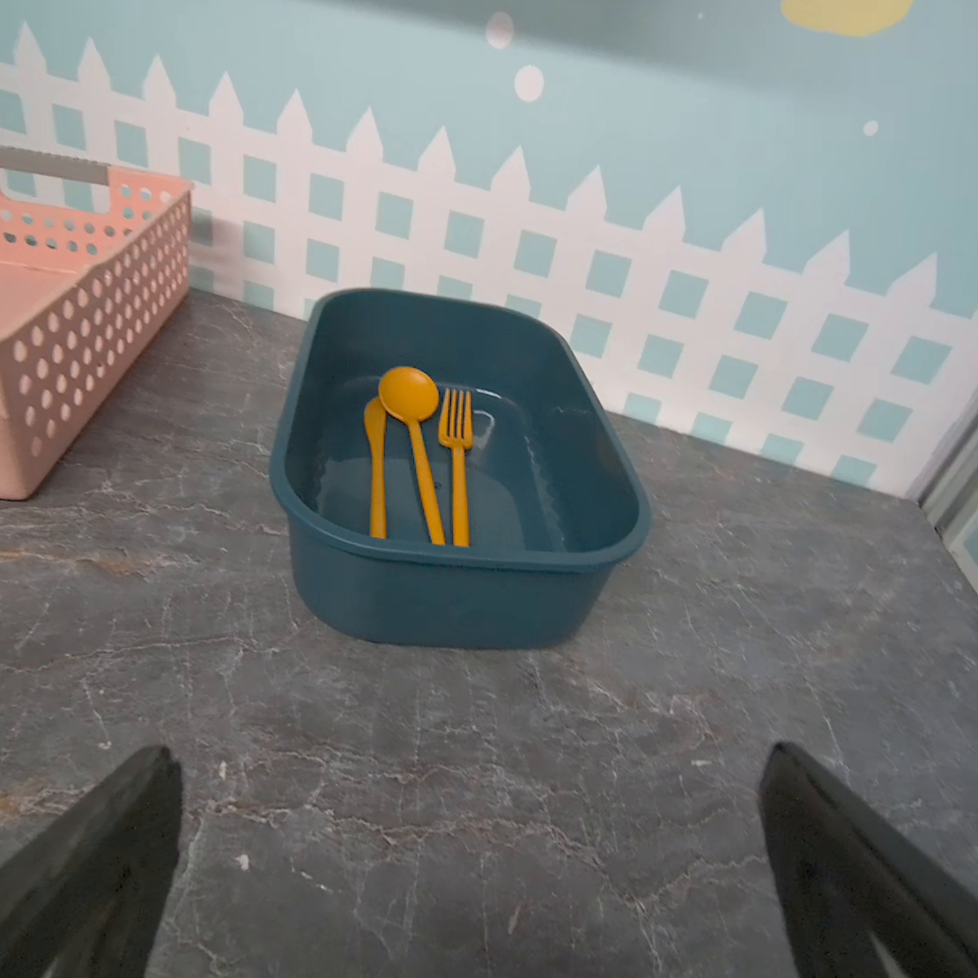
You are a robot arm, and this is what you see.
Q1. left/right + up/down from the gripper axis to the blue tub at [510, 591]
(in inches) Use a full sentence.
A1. Move the gripper 0.7 inches to the right and 2.5 inches down.

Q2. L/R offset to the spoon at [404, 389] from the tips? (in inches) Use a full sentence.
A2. The lateral offset of the spoon at [404, 389] from the gripper fingertips is 1.5 inches to the left.

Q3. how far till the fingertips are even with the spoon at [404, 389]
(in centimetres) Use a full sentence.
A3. The forward distance from the fingertips along the approach axis to the spoon at [404, 389] is 31.0 centimetres.

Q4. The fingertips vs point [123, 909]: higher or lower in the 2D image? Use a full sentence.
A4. In the 2D image, the fingertips appear higher than point [123, 909].

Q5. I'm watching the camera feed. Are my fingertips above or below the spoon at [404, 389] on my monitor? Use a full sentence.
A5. In the camera image, the fingertips are below the spoon at [404, 389].

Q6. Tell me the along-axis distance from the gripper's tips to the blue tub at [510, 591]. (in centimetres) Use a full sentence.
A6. The remaining forward travel before the fingers are even with the blue tub at [510, 591] is 12.3 centimetres.

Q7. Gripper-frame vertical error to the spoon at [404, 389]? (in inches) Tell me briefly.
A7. Move the gripper 2.2 inches down.

